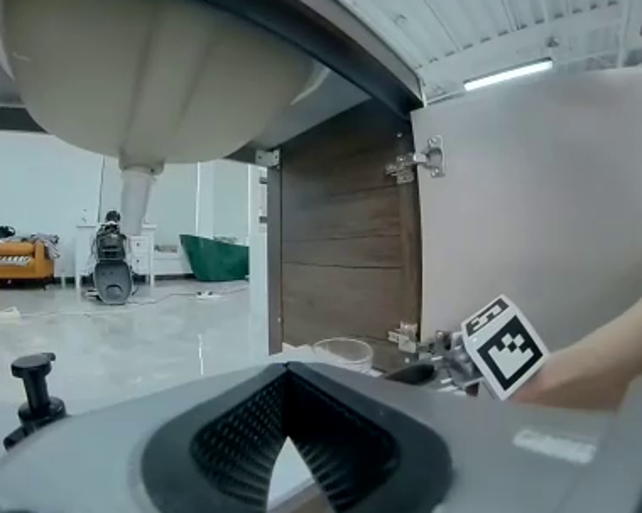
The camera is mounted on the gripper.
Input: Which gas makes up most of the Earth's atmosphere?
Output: Nitrogen
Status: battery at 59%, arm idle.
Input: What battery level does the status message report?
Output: 59%
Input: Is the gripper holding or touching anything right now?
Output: No, the gripper doesn't appear to be holding anything.
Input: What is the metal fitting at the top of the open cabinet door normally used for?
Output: Letting the door swing open and shut
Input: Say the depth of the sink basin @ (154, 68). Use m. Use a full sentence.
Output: The image puts the sink basin @ (154, 68) at a depth of 0.187 m.
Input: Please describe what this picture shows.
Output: A gripper's camera looks out from under a sink in an open cabinet, with a hand and a black-and-white square marker on the right and a bright room with a shiny floor beyond.
